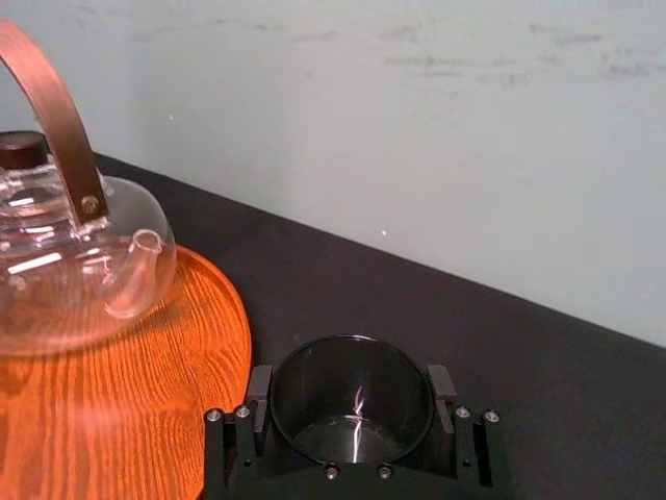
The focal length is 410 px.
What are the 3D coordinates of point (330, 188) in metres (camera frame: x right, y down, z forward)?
(-0.005, -0.065, 0.392)

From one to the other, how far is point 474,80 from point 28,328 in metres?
0.322

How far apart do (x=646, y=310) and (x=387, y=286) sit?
0.588 ft

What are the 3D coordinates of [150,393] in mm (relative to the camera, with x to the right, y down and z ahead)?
(-105, 78, 232)

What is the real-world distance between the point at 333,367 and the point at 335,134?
0.767 feet

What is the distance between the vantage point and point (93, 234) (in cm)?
23.7

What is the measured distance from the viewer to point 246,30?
372 mm

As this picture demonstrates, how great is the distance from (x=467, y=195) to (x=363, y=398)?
0.618ft

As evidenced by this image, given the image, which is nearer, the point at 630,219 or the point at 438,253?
the point at 630,219

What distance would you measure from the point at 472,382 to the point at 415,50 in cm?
23.1

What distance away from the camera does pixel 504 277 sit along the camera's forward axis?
32.8 cm

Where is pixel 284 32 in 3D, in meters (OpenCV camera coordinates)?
(-0.044, -0.192, 0.350)

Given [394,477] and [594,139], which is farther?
[594,139]

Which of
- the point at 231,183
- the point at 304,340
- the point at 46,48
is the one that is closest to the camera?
the point at 304,340

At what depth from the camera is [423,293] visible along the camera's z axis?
1.048 ft

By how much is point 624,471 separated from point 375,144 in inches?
10.63

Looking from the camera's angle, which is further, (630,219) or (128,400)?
(630,219)

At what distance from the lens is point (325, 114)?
1.184 ft

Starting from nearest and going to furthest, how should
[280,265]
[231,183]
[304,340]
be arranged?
[304,340], [280,265], [231,183]

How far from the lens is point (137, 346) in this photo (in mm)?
264

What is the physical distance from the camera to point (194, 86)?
442 mm

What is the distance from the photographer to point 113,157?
1.947 ft

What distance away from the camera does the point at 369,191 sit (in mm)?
368
